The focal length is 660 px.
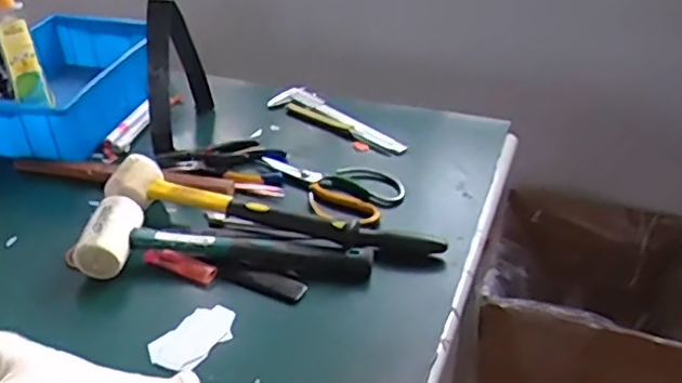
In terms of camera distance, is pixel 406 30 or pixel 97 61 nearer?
pixel 97 61

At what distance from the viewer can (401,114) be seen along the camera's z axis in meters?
1.007

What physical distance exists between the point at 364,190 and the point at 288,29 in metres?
0.801

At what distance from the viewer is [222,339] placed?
58.2cm

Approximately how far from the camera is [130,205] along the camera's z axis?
676 mm

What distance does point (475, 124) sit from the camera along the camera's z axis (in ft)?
2.977

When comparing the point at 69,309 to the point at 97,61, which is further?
the point at 97,61

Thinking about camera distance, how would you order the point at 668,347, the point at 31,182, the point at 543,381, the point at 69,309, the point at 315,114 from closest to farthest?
the point at 69,309, the point at 31,182, the point at 315,114, the point at 668,347, the point at 543,381

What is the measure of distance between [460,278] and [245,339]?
8.70 inches

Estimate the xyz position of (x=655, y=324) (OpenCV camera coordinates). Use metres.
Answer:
(0.702, 0.296, 1.472)

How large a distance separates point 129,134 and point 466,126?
0.458 m

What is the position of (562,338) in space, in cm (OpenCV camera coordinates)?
(35.8, 23.7, 106.5)

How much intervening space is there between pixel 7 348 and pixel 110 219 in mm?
377

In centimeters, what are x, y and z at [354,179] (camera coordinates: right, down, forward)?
(1.6, -1.5, 79.0)

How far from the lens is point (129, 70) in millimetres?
917

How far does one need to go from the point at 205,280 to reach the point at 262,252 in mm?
61

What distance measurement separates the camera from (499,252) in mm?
1190

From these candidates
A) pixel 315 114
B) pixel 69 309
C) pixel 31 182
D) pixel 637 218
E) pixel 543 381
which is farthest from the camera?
pixel 637 218

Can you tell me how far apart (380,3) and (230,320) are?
0.772 m

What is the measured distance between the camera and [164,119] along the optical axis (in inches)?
32.61

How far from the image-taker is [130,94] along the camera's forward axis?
92.4 cm

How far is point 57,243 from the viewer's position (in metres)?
0.705

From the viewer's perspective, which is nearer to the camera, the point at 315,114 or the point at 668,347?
the point at 315,114
